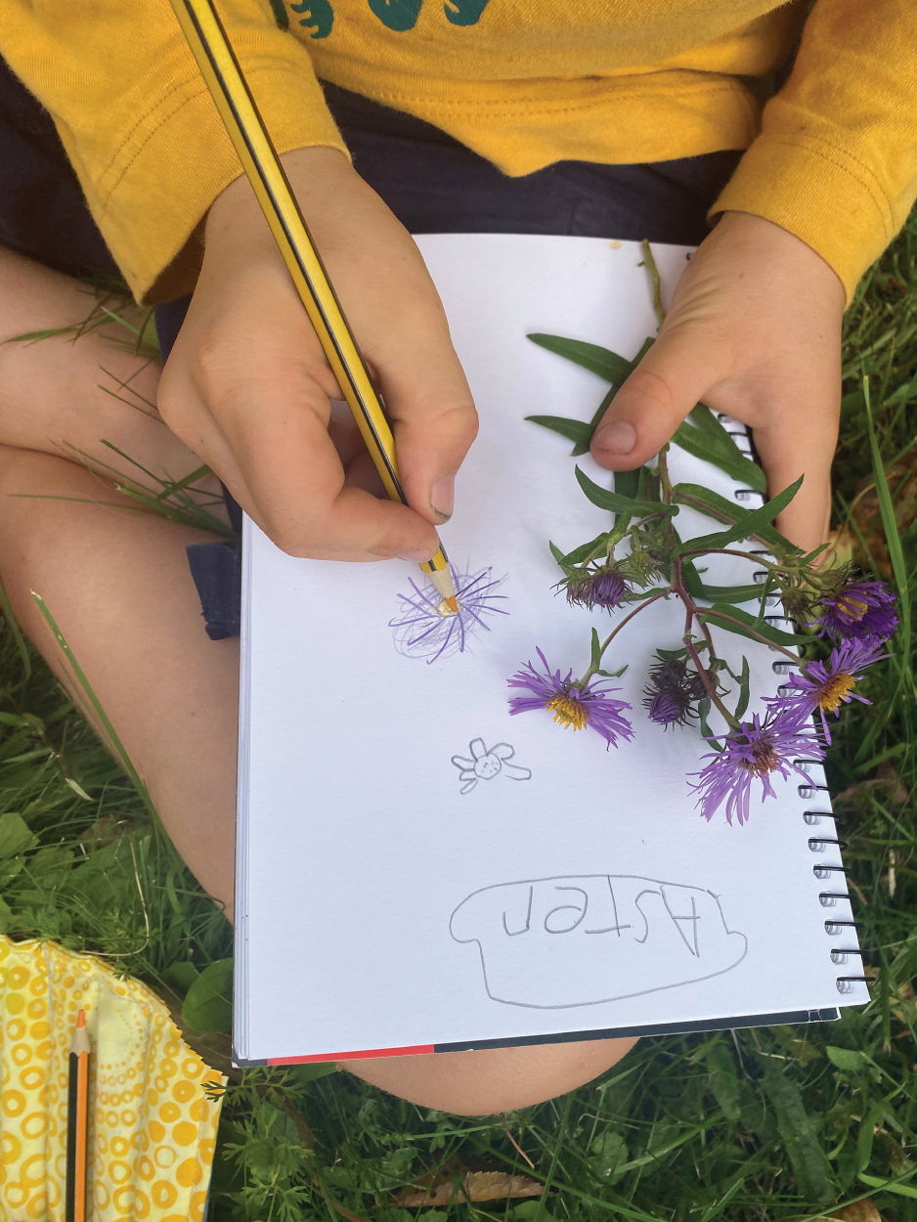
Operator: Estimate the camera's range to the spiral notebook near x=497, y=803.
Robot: approximately 28.7 centimetres
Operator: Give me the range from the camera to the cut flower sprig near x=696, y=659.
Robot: approximately 27.5 centimetres
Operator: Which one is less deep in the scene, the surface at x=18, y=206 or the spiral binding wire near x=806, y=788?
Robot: the spiral binding wire near x=806, y=788
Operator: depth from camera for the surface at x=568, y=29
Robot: approximately 31.5 centimetres
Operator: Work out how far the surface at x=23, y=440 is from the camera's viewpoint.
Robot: approximately 41.4 centimetres
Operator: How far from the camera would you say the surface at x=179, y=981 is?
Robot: approximately 39.3 centimetres
